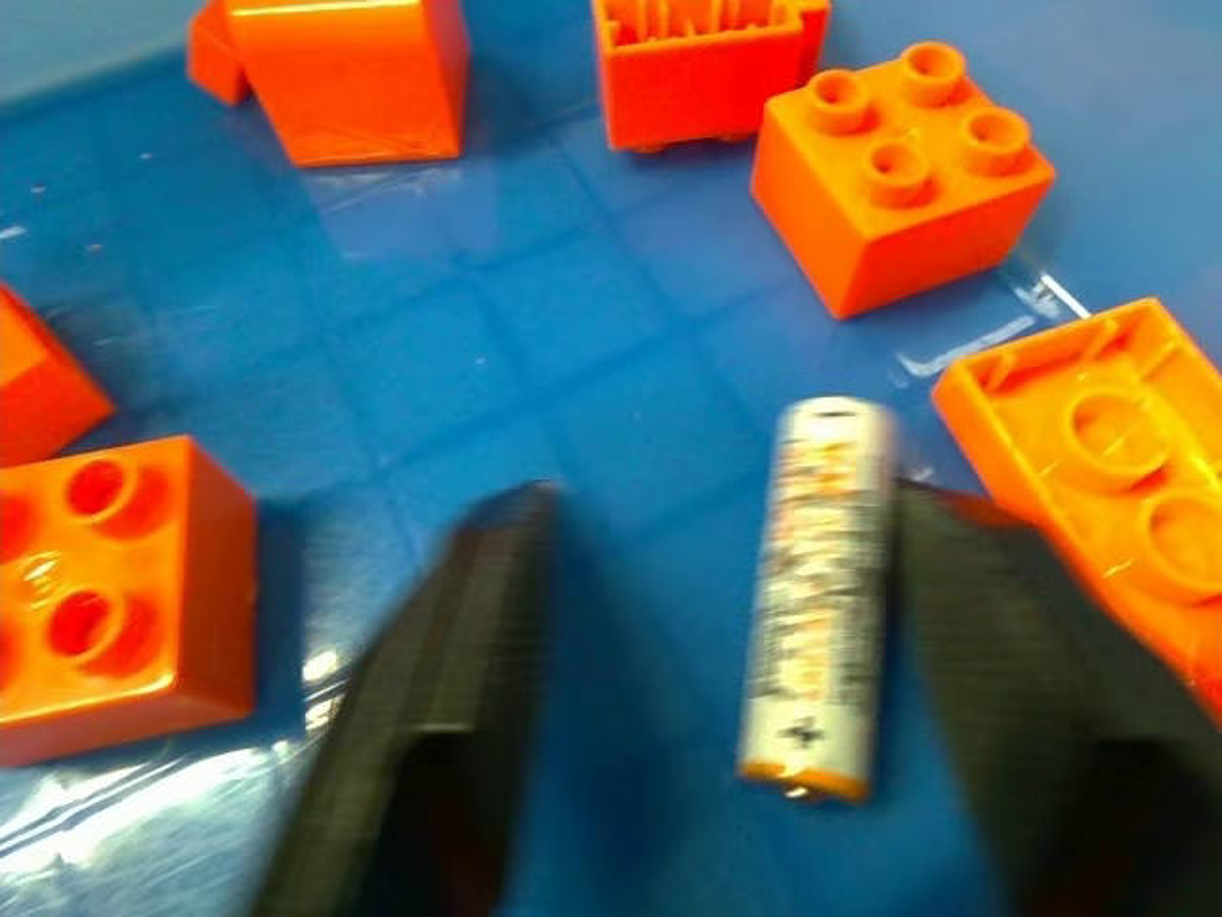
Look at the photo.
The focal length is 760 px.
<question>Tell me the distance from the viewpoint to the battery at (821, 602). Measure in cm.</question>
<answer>9.1 centimeters.</answer>
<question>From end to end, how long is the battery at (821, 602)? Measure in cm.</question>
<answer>5.1 centimeters.</answer>
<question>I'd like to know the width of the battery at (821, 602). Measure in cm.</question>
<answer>1.6 centimeters.</answer>
